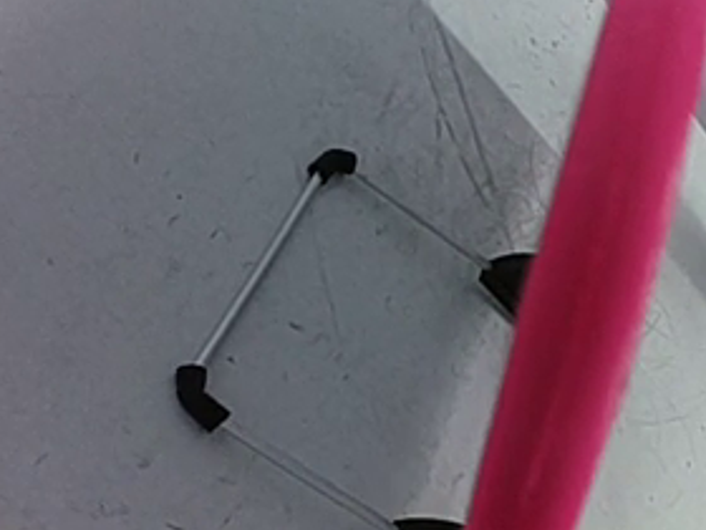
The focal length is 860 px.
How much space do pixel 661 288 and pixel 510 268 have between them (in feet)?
0.543

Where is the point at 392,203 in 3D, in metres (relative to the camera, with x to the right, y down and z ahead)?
(0.019, -0.030, 0.418)

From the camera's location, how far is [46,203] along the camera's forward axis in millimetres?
306

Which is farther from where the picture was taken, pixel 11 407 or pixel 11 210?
pixel 11 210

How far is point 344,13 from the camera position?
1.502ft

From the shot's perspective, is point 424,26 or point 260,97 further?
point 424,26

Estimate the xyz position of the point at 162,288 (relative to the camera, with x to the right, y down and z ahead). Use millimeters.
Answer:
(-73, 9, 323)

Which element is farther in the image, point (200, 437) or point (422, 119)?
point (422, 119)

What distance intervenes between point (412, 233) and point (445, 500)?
0.131 m

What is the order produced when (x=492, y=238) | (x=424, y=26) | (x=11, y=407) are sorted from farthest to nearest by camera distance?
1. (x=424, y=26)
2. (x=492, y=238)
3. (x=11, y=407)

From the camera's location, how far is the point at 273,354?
0.342 m

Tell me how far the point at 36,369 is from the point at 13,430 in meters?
0.023

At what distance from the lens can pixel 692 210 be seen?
619mm

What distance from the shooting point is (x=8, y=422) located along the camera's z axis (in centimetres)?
26.5

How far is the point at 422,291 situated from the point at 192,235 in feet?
0.392

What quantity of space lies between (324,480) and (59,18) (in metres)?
0.218

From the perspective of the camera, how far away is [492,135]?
495 mm

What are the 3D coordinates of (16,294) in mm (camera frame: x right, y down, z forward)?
(-118, 11, 285)

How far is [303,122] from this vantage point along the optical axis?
40.7cm

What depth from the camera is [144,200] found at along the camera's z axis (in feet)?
1.097

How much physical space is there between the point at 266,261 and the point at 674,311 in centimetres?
30.9

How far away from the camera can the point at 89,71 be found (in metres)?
0.342

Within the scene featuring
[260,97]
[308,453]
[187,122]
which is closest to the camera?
[308,453]
